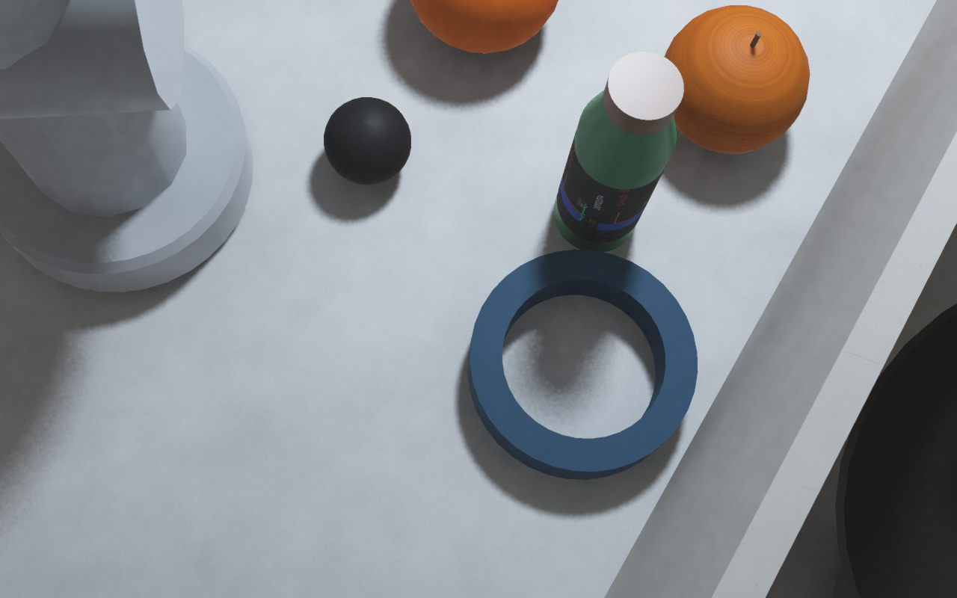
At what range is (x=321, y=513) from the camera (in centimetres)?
51.6

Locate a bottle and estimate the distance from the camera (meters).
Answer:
[619, 152], 0.463 meters

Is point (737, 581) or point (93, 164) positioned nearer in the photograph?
point (737, 581)

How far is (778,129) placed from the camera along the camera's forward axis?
0.542m

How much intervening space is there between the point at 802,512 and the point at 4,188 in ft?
1.276

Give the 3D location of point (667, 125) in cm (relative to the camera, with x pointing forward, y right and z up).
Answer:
(45.0, 7.5, 7.0)

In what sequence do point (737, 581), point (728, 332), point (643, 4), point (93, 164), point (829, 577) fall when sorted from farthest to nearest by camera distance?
point (643, 4) → point (728, 332) → point (829, 577) → point (93, 164) → point (737, 581)

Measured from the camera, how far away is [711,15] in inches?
21.30

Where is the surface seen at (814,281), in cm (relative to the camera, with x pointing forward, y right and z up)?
(45.0, 13.4, 0.7)

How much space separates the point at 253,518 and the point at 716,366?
0.231 m

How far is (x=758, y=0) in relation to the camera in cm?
61.1

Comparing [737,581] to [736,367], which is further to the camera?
[736,367]

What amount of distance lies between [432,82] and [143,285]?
0.179m

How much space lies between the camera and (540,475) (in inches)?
20.74

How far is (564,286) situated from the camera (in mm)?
540

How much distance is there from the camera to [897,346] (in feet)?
1.811

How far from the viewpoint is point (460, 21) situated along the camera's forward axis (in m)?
0.542

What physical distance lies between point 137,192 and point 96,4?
154mm
